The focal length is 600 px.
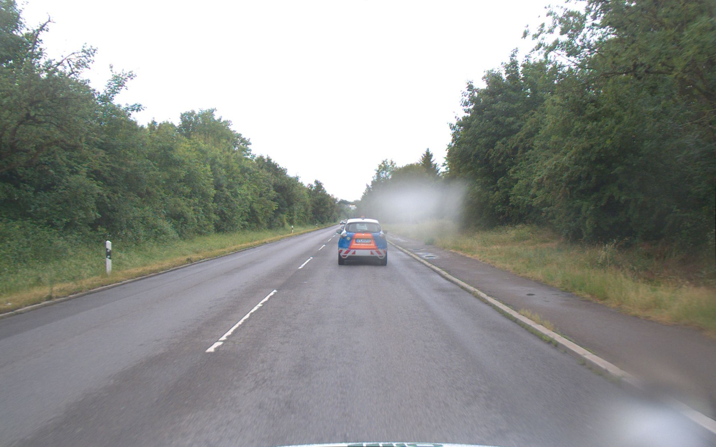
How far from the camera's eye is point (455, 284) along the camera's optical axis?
14635 millimetres

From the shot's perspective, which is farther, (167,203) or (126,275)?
(167,203)

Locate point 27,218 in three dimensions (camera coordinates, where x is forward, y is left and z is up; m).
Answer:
(21.31, 11.90, 0.04)

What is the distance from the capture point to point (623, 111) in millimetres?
20464

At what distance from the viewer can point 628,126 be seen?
20262mm

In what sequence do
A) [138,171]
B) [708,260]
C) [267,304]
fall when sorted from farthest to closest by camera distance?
1. [138,171]
2. [708,260]
3. [267,304]

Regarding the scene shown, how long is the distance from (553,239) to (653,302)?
16.2 m

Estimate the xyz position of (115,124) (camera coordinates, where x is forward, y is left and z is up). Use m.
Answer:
(26.22, 10.80, 3.98)

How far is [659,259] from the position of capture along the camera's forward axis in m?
19.1

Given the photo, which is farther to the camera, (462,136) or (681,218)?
(462,136)

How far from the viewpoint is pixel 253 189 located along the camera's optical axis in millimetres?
60167

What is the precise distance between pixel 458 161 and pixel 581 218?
52.0 ft

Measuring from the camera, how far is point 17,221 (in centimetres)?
2110

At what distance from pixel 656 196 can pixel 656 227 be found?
1046 mm

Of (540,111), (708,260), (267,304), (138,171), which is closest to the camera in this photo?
(267,304)

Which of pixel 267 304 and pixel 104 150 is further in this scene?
pixel 104 150

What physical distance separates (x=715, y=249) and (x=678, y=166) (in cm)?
408

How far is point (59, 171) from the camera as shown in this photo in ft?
74.8

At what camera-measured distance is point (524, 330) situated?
856cm

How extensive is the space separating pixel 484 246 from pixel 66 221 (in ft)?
54.3

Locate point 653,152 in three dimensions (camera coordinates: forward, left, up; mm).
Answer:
(19137, -9223, 2050)

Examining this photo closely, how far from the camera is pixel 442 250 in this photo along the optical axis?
92.5 ft

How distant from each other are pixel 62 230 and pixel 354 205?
34.5 feet
